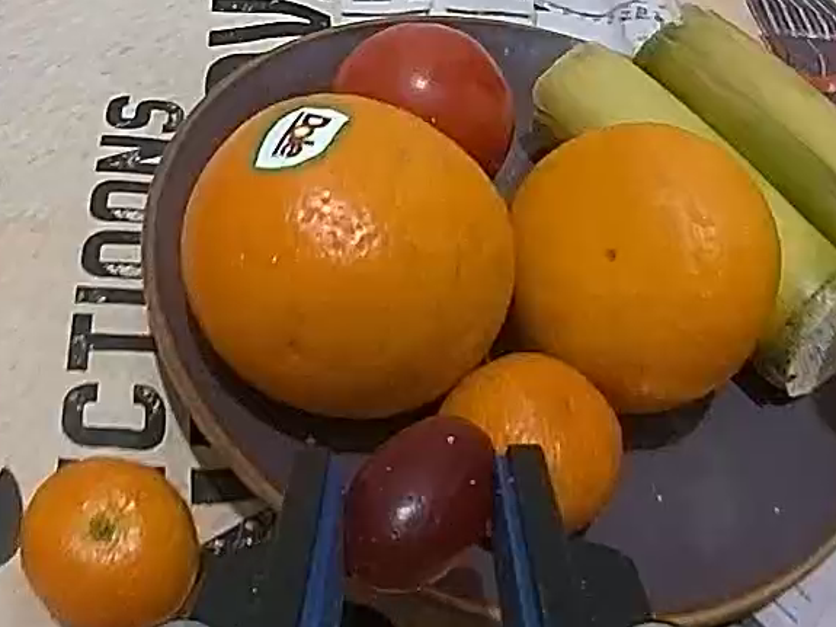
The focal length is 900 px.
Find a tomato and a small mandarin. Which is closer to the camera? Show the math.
Tomato: at (432, 88), depth ≈ 21.3 cm
Small mandarin: at (545, 422), depth ≈ 16.2 cm
Comparison: 16.2 < 21.3
Closer: small mandarin
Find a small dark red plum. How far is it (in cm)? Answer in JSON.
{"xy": [415, 518], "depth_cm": 11.3}
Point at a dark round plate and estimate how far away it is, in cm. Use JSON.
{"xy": [726, 543], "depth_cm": 17.8}
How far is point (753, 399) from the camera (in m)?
0.215
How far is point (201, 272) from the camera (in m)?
0.162
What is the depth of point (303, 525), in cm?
10.1
